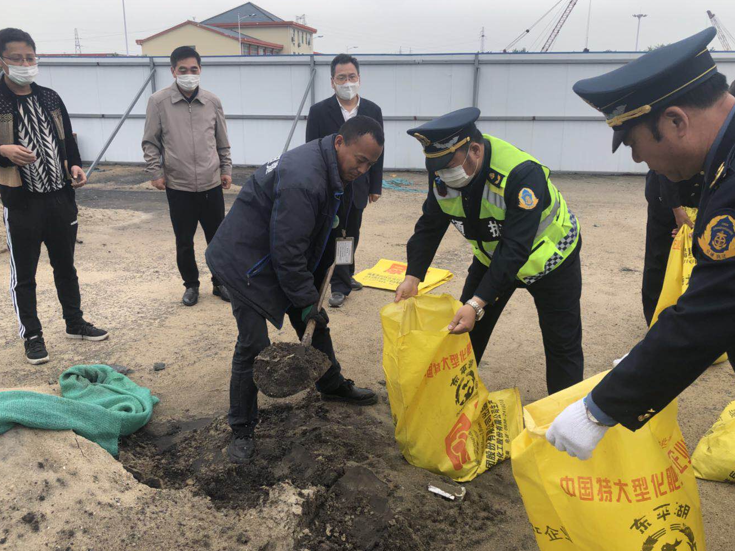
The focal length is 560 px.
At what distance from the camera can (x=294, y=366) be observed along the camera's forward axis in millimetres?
2504

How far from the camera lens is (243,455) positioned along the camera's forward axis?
2.61m

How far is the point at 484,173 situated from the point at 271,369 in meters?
1.29

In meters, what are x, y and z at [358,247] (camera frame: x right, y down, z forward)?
(-0.11, -0.34, 6.78)

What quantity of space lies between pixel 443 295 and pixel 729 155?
1.68 meters

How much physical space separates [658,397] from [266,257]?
1.70 m

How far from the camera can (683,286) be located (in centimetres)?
261

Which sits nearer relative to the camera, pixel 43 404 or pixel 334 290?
pixel 43 404

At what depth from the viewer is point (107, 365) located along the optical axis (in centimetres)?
340

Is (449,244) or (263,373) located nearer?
(263,373)

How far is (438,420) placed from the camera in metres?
2.51

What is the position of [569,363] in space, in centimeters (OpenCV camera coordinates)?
(98, 43, 271)

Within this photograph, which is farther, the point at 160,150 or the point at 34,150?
the point at 160,150

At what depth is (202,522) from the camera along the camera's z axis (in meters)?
2.13

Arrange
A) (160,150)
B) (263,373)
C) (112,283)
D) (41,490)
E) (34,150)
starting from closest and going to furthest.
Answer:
(41,490) < (263,373) < (34,150) < (160,150) < (112,283)

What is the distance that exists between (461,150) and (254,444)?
1.69 m

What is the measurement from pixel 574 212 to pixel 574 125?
448 centimetres

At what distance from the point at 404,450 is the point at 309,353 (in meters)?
0.65

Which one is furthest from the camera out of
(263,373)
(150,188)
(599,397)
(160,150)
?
(150,188)

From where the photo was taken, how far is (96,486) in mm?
2176

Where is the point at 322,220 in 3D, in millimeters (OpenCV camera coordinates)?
(-210, -259, 2587)

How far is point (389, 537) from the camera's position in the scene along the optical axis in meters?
2.15

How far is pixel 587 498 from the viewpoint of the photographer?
1.66 metres
